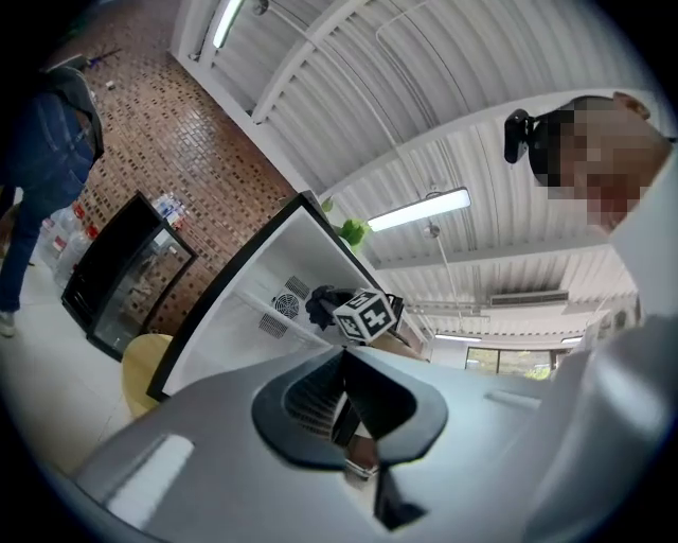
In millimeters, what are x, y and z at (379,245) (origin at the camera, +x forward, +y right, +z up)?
(2896, 664, 406)

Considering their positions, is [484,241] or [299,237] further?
[484,241]

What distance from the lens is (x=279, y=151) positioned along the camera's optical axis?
192.8 cm

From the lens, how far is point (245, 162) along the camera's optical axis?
1.61 metres

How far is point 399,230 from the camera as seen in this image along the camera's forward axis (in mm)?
2430

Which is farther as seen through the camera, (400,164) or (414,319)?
(414,319)

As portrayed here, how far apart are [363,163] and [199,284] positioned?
2.25m

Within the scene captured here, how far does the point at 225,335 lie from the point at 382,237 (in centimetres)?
264.5

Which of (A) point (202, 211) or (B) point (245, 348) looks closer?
(B) point (245, 348)

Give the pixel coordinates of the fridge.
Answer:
(249,303)

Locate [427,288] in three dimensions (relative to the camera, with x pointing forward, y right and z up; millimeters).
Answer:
(3203, 1795, -460)

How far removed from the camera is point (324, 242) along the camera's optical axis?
389 mm

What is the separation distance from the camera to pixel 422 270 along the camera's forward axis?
9.350 ft

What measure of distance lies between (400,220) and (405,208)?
0.17 meters

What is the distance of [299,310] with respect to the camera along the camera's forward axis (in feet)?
1.68

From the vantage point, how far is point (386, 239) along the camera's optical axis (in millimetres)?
2703

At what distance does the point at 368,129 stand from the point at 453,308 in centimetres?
370.0

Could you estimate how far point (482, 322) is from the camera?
2.98 m
